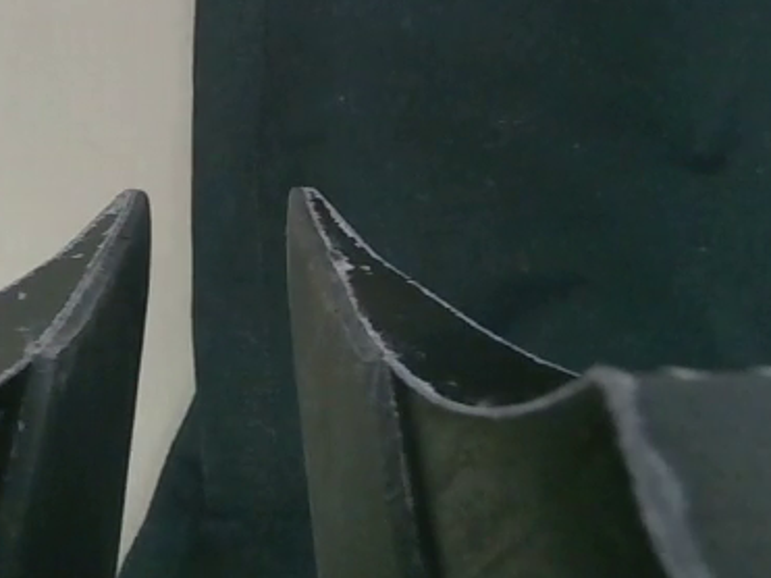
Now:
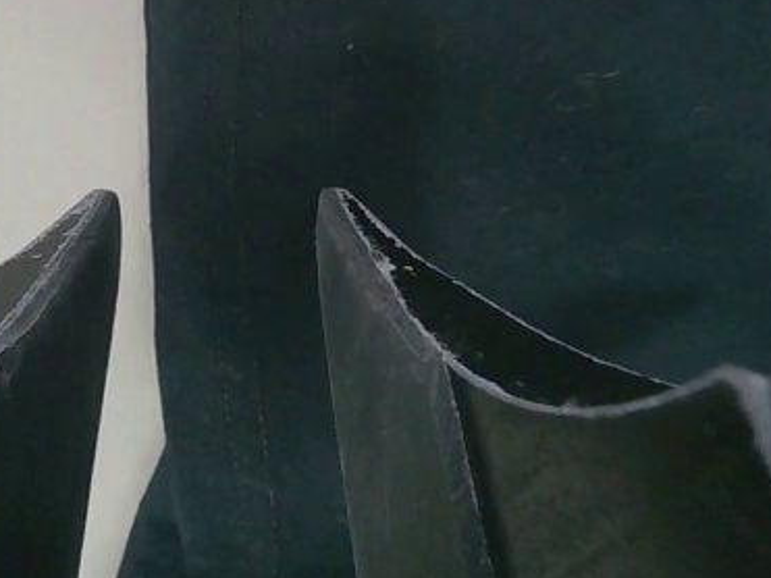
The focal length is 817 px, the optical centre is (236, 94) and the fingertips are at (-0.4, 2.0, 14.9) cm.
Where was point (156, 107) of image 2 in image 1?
[199, 139]
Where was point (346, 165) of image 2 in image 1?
[335, 184]
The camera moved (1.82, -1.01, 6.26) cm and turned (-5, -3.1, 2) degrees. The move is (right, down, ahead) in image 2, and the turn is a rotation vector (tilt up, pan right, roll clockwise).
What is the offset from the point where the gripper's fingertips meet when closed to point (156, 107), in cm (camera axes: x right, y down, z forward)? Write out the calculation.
In image 1: (199, 139)
Lens distortion: small
With the camera's turn undone = (199, 139) rotated by (5, 3.1, -2) degrees = (244, 68)
Shift in x = 244 − 156 = 88 px
Pixels from centre = 244 − 236 = 8 px
Depth = (focal length × move right − pixels from centre × move ahead) / shift = (817 × 1.82 − 8 × 6.26) / 88 = (1486.94 − 50.08) / 88 = 1436.86 / 88 = 16.3 cm
Right of the camera = (x − centre x) × depth / focal length = (156 − 236) × 16.3 / 817 = -1.6 cm
Down from the camera = (y − centre y) × depth / focal length = (107 − 94) × 16.3 / 817 = 0.3 cm
Offset = (right, down, depth) − fingertips = (-1.6, 0.3, 16.3) − (-0.4, 2.0, 14.9) = (-1.2, -1.7, 1.4) cm
Would the fingertips close on that exact spot? no
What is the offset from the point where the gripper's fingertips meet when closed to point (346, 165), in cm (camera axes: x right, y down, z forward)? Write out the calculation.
In image 1: (335, 184)
Lens distortion: small
With the camera's turn undone = (335, 184) rotated by (5, 3.1, -2) degrees = (381, 108)
Shift in y = 108 − 165 = -57 px
Pixels from centre = 108 − 94 = 14 px
Depth = (focal length × move down − pixels from centre × move ahead) / shift = (817 × (-1.01) − 14 × 6.26) / (-57) = (-825.17 − 87.64) / (-57) = -912.81 / (-57) = 16.0 cm
Right of the camera = (x − centre x) × depth / focal length = (346 − 236) × 16.0 / 817 = 2.2 cm
Down from the camera = (y − centre y) × depth / focal length = (165 − 94) × 16.0 / 817 = 1.4 cm
Offset = (right, down, depth) − fingertips = (2.2, 1.4, 16.0) − (-0.4, 2.0, 14.9) = (2.6, -0.6, 1.1) cm
Would the fingertips close on that exact spot? maybe
